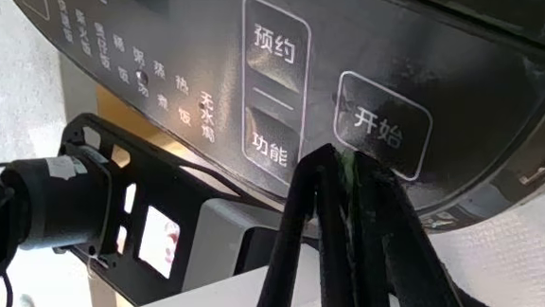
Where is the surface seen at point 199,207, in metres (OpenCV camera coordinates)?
(-0.057, 0.042, 0.474)

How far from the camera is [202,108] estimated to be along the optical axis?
0.540ft

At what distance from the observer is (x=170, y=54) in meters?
0.164

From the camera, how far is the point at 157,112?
0.602 ft

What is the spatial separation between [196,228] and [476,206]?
1.235 ft

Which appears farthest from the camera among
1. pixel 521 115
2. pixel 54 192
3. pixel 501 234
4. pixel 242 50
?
pixel 54 192

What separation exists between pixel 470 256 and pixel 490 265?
0.49 inches

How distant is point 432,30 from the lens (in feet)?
0.345

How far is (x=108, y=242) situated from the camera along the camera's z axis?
0.564 meters

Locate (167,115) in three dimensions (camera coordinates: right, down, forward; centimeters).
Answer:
(-3.0, -1.1, 17.9)

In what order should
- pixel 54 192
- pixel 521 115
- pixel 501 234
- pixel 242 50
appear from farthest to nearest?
1. pixel 54 192
2. pixel 501 234
3. pixel 242 50
4. pixel 521 115

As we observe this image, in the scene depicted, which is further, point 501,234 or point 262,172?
point 501,234

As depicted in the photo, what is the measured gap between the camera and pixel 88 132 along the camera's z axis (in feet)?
1.843

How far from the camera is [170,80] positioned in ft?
0.556

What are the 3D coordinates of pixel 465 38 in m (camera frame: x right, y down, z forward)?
(0.032, -0.019, 0.102)

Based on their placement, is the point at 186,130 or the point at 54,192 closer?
the point at 186,130

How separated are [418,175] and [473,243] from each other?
9.63 inches

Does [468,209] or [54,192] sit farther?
[54,192]

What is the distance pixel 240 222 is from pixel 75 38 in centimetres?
26.1

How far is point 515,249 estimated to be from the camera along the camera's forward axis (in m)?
0.328

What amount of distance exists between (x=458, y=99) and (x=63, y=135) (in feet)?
1.736

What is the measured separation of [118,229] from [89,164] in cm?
6.4

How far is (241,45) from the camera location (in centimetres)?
14.1
